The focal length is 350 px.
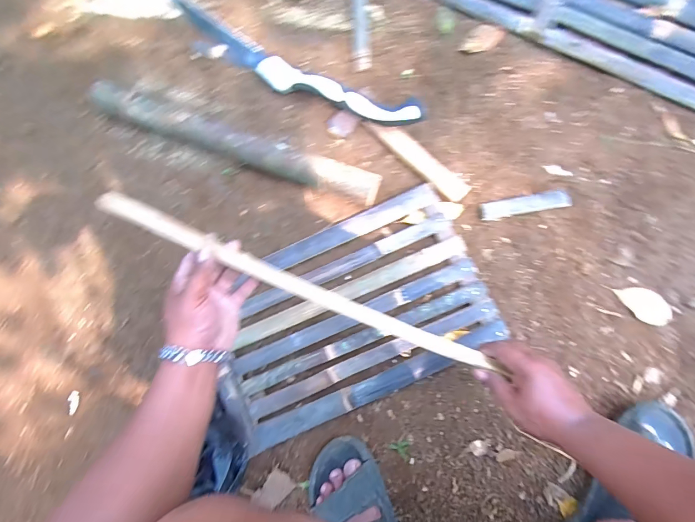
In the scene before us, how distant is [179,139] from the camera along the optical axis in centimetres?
68.3

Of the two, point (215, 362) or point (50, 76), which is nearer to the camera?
point (215, 362)

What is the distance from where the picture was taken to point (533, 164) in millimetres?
625

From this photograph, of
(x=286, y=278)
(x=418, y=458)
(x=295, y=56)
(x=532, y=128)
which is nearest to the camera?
(x=286, y=278)

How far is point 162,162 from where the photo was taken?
2.252ft

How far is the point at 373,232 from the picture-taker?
0.635 meters

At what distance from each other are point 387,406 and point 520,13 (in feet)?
2.434

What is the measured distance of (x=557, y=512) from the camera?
527 millimetres

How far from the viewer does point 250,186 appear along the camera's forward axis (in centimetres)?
67.0

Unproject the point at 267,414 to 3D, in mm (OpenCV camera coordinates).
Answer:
(-131, 251, 579)

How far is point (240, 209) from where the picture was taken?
67.2 cm

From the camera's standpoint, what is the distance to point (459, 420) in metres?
0.572

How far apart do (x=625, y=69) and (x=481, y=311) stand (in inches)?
19.80

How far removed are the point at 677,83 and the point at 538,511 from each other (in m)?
0.746

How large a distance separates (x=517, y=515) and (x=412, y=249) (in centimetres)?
43.8

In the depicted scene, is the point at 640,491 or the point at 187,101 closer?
the point at 640,491

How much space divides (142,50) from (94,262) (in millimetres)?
454

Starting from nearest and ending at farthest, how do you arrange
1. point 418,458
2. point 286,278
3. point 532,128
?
point 286,278 → point 418,458 → point 532,128

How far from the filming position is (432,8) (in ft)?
2.246

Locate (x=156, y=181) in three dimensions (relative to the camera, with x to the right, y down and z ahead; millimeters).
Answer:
(-372, -155, 691)

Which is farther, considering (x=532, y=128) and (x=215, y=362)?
(x=532, y=128)

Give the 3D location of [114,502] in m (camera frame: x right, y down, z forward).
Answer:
(-0.187, 0.194, 0.284)

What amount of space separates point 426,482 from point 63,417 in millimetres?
637
